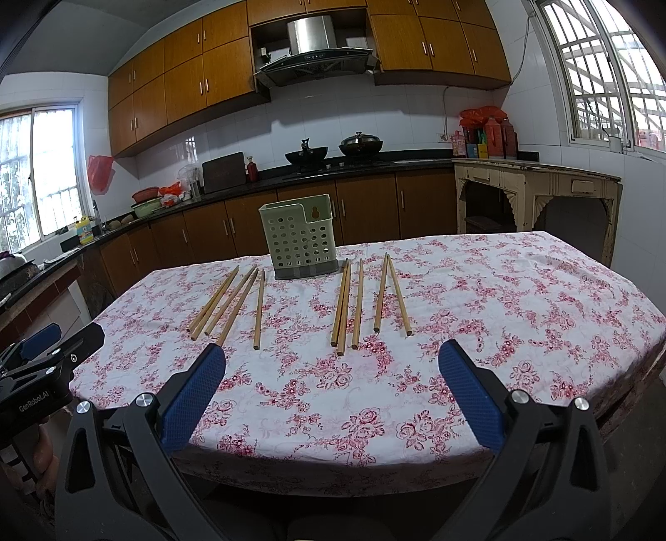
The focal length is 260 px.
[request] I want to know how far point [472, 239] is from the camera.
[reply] ~22.5 in
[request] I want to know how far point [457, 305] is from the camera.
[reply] ~13.2 in
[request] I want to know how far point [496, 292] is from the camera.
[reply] ~13.6 in
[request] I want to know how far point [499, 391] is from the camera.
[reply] ~2.6 in
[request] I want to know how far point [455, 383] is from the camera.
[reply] ~3.6 in
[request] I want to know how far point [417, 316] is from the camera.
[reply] ~13.0 in
